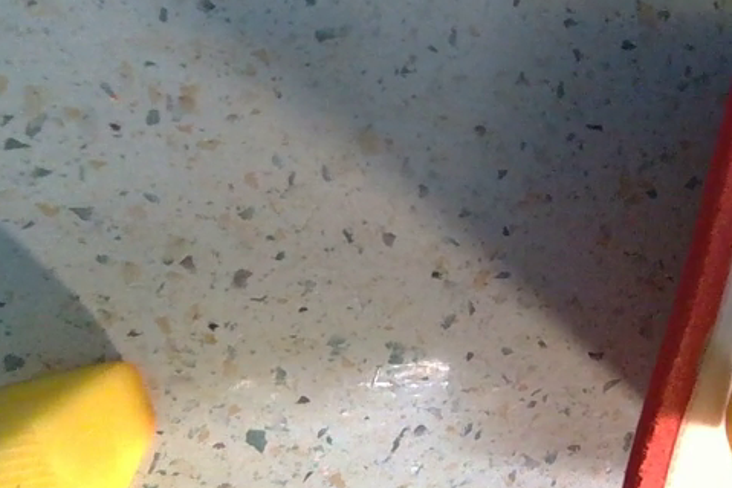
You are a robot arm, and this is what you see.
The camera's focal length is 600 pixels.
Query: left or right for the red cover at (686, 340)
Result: Right for the red cover.
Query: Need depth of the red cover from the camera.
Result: Roughly 3.4 inches from the viewpoint.
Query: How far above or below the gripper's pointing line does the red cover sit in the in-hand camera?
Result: 0.5 inches up in the wrist view.
